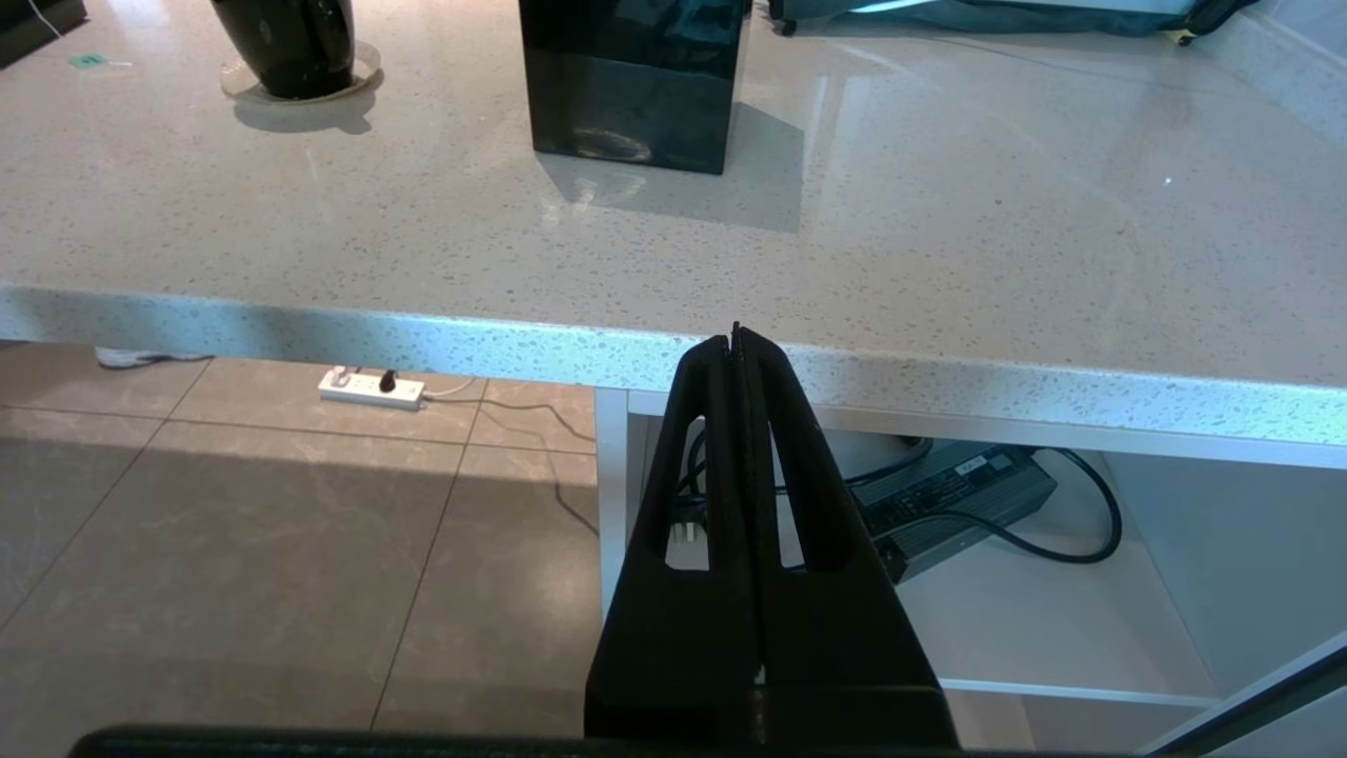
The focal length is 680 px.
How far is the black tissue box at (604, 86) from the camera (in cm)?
40.1
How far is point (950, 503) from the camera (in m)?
0.590
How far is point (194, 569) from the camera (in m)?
1.038
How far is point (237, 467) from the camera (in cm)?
116.3
